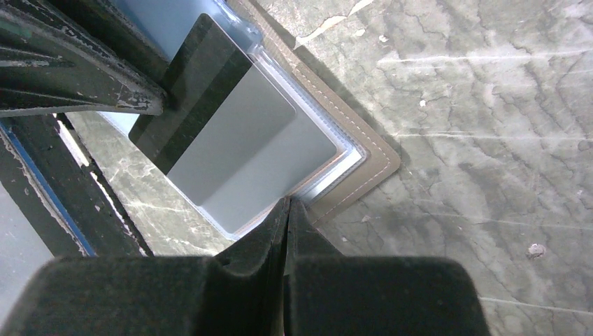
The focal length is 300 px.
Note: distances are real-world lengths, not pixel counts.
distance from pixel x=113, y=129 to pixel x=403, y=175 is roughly 174 mm
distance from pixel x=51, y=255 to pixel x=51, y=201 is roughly 69 mm
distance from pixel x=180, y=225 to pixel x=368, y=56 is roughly 155 mm
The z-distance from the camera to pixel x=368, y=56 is 118 mm.
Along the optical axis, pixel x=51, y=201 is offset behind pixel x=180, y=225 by 42 mm.
